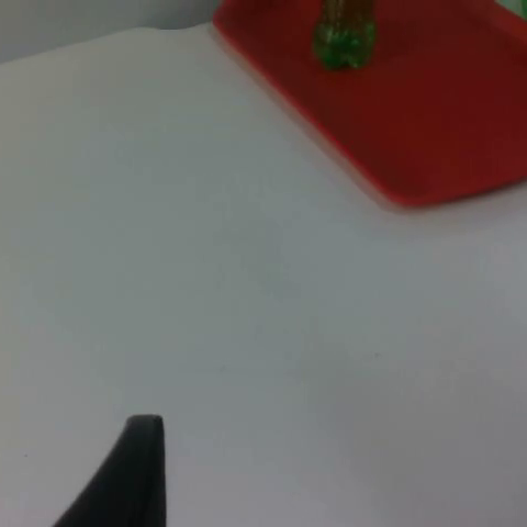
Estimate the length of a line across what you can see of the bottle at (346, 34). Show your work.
True size: about 5.6 cm
Endpoints: (314, 34), (374, 34)
Size in pixels = 374 - 314 = 60 px
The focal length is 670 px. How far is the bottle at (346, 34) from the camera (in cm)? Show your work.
Distance = focal length * true size / size in pixels = 670 * 5.6 / 60 = 62.5 cm
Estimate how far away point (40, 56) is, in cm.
72.4
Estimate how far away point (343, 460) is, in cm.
40.5
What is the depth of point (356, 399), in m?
0.43
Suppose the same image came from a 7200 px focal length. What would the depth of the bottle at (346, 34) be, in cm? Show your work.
Distance = focal length * true size / size in pixels = 7200 * 5.6 / 60 = 672.0 cm
